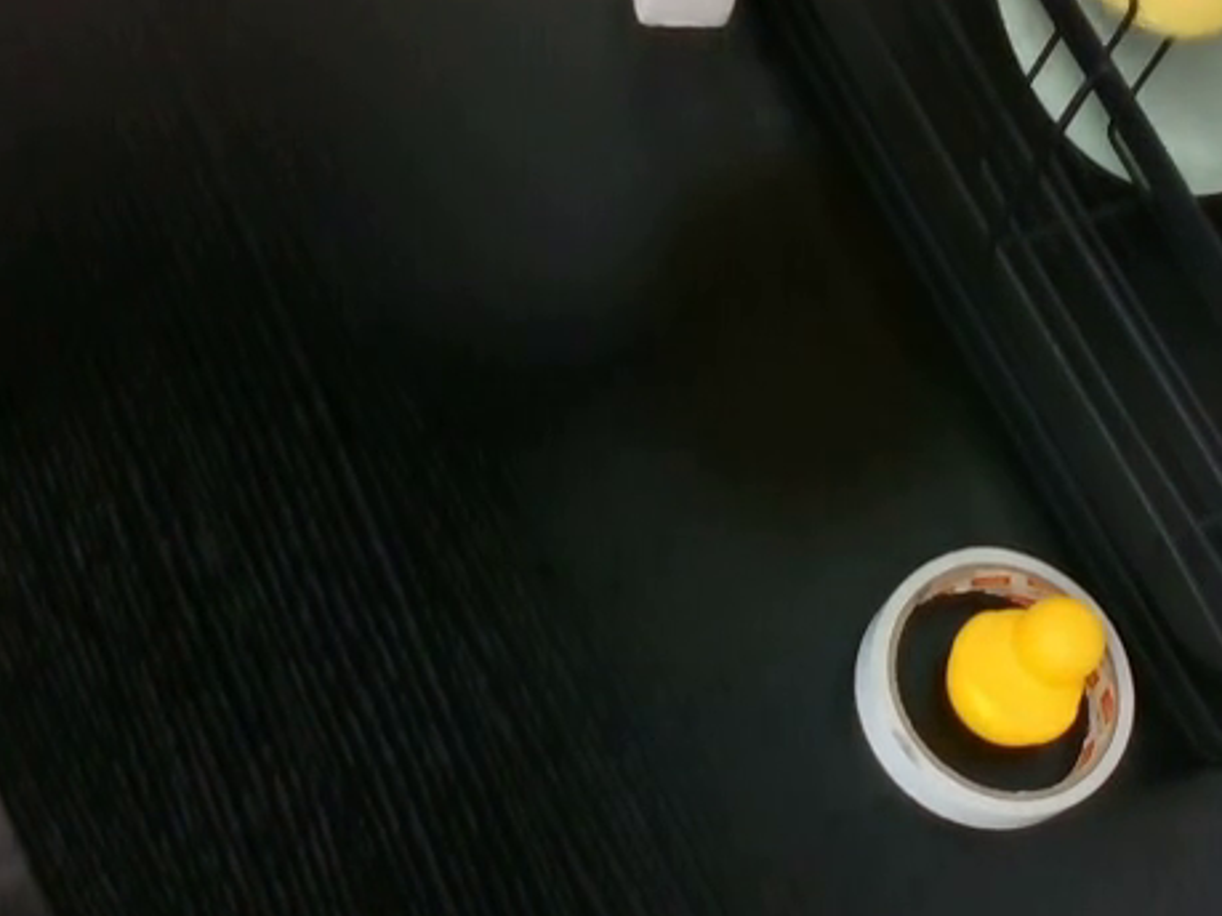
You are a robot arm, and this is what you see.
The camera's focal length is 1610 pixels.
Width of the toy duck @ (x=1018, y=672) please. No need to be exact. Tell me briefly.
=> Maybe 45 mm.
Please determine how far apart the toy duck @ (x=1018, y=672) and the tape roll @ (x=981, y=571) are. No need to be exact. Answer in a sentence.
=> I get 42 mm.
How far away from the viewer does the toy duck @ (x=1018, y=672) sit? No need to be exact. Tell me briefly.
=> Maybe 518 mm.
